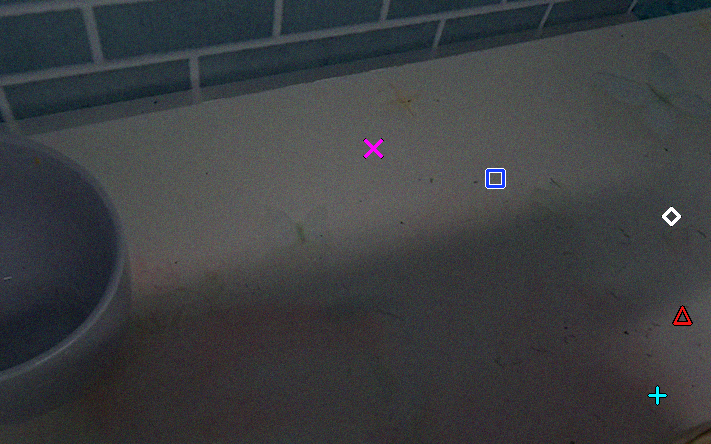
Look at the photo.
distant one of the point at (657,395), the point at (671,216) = point at (671,216)
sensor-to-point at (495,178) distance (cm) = 43.8
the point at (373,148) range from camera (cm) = 43.3
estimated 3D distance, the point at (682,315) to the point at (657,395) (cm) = 7.2
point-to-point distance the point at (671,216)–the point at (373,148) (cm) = 24.3
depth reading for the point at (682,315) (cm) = 38.9
